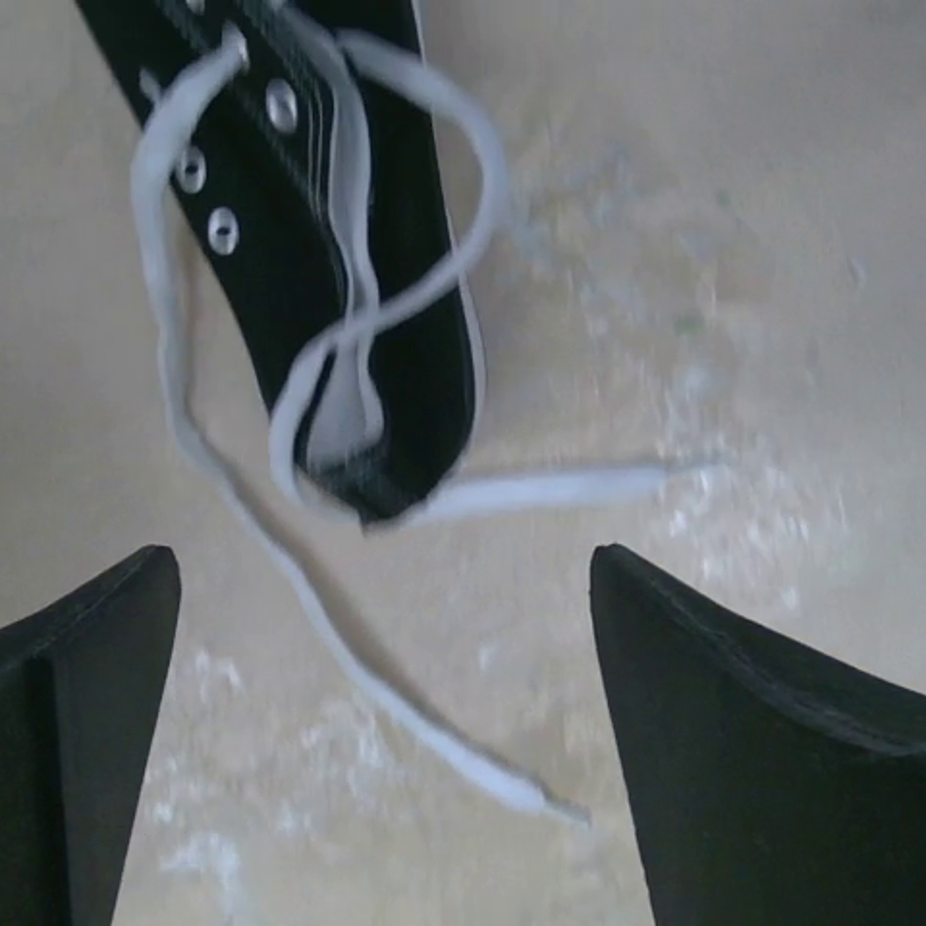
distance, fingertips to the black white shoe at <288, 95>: 4.7 inches
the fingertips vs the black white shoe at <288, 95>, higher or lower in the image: lower
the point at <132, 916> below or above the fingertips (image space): below
